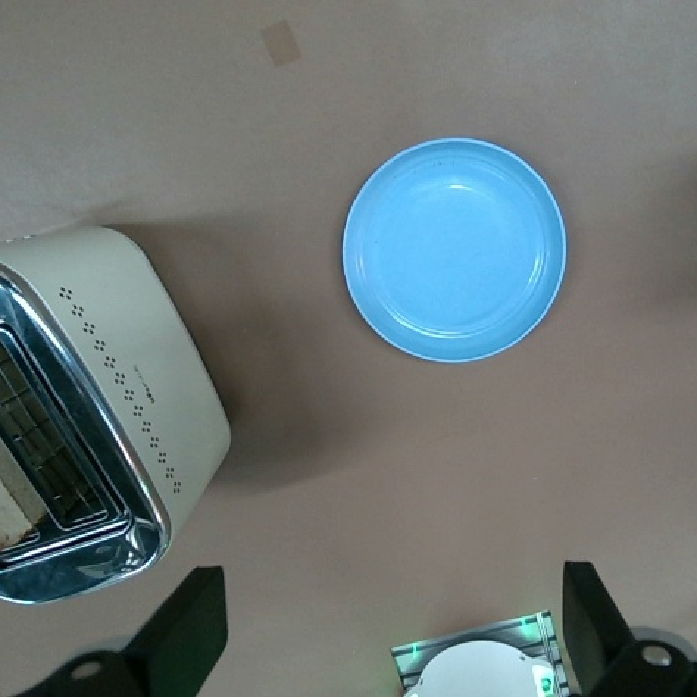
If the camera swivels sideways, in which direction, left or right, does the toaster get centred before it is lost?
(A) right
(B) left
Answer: B
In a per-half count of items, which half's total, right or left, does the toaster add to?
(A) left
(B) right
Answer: A
